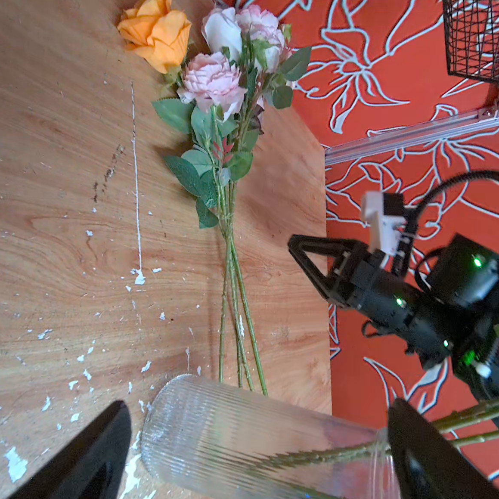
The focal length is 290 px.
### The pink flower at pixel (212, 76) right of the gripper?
No

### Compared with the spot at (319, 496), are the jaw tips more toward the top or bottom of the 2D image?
Top

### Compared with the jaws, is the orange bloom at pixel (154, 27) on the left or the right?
left

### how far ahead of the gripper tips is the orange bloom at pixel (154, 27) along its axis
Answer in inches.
9.8

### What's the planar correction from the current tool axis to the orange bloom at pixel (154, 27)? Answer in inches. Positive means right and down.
-3.4, -5.4

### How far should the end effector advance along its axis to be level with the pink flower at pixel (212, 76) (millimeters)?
268

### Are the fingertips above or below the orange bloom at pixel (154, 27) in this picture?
Below

